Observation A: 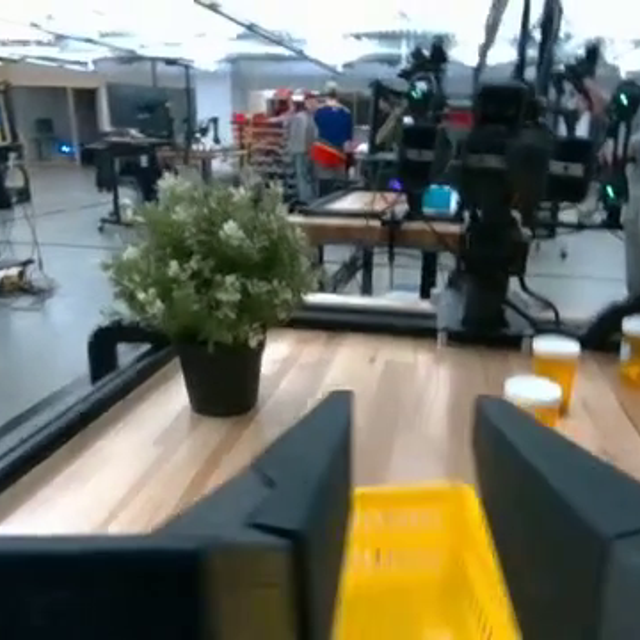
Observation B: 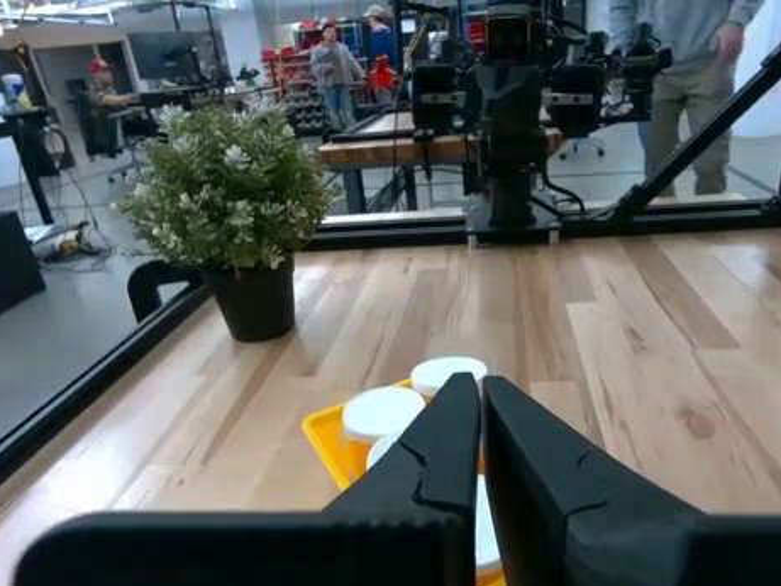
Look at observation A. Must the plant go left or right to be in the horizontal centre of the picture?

right

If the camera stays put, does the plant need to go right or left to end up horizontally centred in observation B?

right

